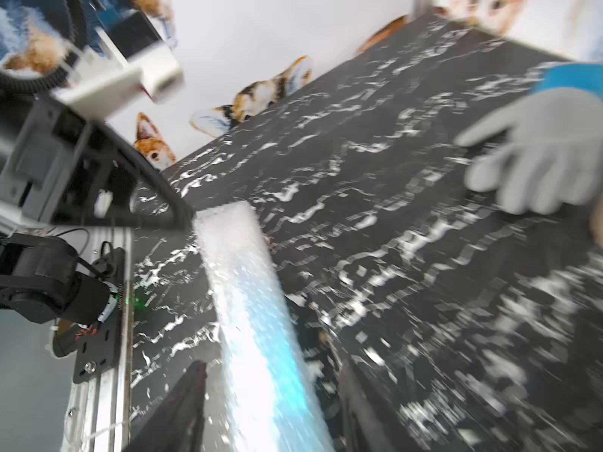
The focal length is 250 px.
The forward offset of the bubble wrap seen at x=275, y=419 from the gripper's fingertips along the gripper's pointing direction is 5.5 cm.
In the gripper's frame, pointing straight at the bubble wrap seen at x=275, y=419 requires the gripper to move down.
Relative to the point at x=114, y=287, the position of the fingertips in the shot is lower.
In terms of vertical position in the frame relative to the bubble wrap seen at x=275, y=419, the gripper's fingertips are further up.
